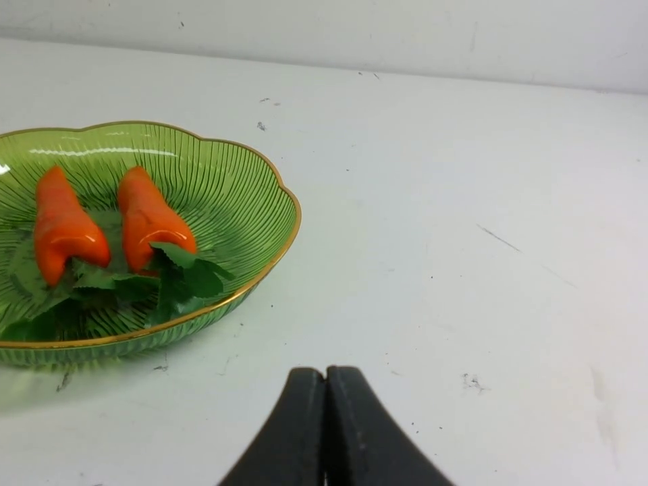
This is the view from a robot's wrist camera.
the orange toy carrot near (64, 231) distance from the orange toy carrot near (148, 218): 0.05 metres
